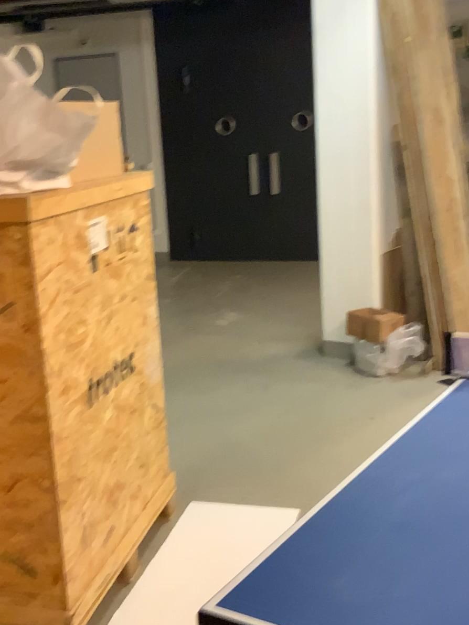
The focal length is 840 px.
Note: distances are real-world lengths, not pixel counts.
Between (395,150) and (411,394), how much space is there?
144cm

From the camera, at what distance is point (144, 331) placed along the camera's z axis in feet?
10.2

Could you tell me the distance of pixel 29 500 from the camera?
7.85 ft

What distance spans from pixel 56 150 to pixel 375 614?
143 centimetres

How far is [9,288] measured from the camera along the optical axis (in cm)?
227

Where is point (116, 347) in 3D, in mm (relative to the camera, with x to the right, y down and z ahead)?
(-409, 120, 2896)

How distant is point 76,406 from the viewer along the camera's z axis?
2.57 metres

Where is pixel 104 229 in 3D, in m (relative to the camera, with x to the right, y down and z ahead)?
(-0.44, -0.28, 2.81)

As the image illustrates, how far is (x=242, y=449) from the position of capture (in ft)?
13.3

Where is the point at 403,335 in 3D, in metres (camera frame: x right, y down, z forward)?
(0.99, 0.13, 4.96)

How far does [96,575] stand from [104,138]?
145cm

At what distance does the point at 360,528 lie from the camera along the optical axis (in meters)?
1.66

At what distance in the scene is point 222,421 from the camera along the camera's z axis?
4.44 metres

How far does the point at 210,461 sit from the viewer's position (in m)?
3.94

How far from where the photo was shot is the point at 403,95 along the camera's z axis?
4.83 metres
